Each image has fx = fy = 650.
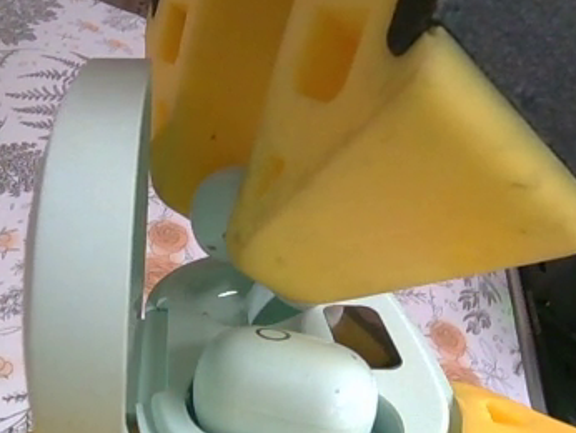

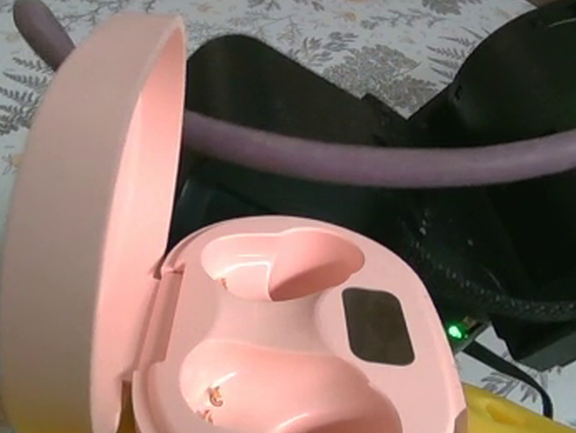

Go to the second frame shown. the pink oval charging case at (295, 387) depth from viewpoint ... 8.1 cm.
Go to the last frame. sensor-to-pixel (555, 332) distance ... 15.6 cm.
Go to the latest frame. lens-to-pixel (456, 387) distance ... 7.9 cm.
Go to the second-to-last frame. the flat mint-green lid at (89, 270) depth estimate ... 5.8 cm.
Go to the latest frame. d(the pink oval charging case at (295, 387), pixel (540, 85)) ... 11.6 cm.
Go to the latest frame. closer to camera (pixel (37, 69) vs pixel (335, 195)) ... Pixel (335, 195).
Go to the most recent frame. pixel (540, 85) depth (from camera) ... 16.2 cm.
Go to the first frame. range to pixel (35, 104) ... 49.7 cm.
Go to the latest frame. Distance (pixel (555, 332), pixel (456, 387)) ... 9.0 cm.
